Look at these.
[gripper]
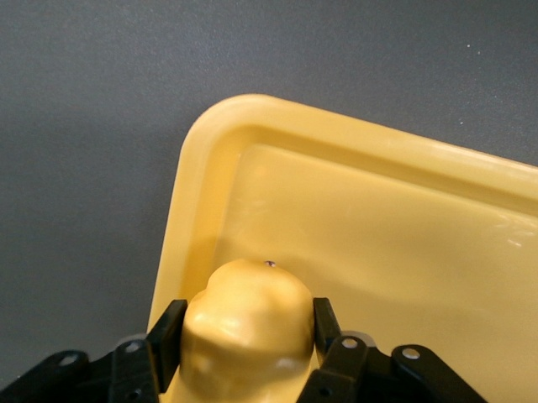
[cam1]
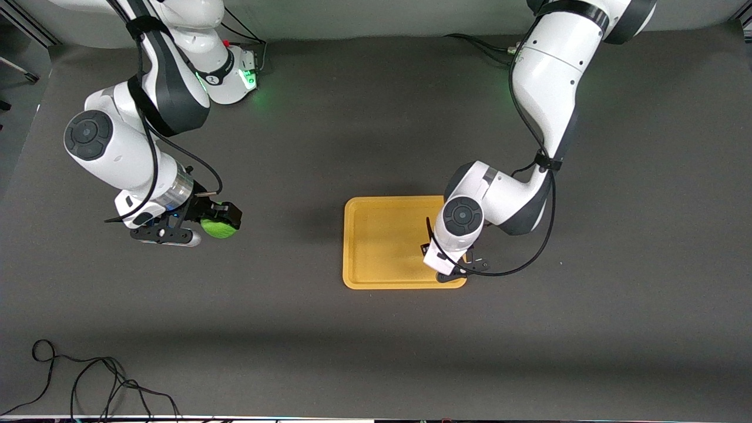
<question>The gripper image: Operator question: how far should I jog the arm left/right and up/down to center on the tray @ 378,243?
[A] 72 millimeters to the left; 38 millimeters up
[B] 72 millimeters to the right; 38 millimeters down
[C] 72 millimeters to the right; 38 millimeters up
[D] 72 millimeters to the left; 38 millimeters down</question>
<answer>C</answer>
